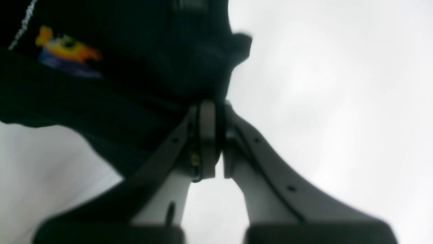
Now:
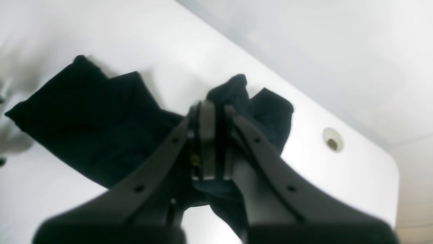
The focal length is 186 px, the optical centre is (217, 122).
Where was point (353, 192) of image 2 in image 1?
out of view
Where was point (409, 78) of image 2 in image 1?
out of view
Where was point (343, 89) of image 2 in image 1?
out of view
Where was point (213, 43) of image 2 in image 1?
out of view
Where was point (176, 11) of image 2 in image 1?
out of view
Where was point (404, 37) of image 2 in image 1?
out of view
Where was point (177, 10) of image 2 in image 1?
out of view
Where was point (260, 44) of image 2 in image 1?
out of view
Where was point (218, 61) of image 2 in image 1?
out of view
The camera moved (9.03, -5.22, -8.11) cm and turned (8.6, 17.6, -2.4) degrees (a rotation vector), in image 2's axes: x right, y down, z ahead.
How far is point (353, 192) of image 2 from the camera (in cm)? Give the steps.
In image 1: out of view, so can't triangulate
Depth by eye ~ 43.4 cm
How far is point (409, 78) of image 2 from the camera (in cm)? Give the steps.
In image 1: out of view, so can't triangulate
Depth by eye ~ 38.2 cm
